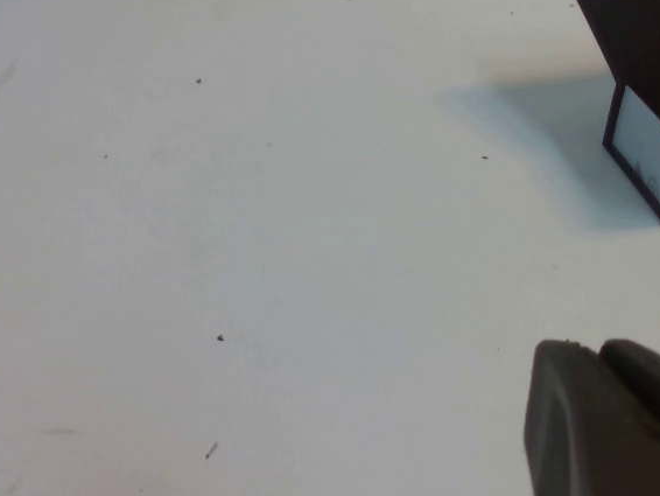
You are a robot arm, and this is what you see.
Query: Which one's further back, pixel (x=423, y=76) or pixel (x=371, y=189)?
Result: pixel (x=423, y=76)
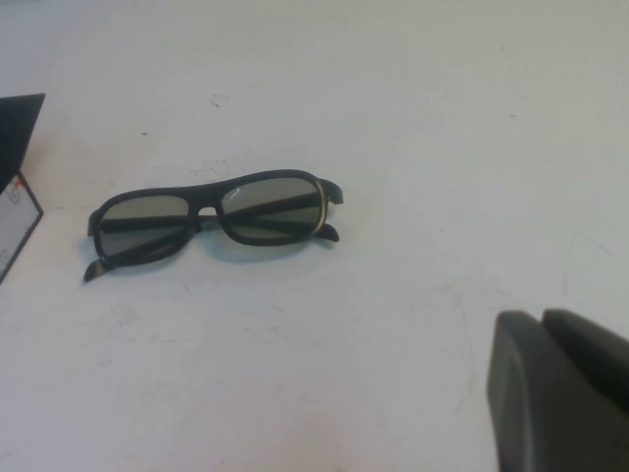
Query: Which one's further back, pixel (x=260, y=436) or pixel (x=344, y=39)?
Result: pixel (x=344, y=39)
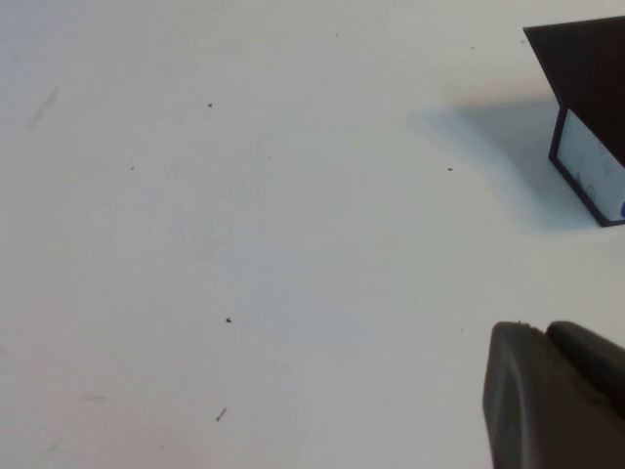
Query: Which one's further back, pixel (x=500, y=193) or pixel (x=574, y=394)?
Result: pixel (x=500, y=193)
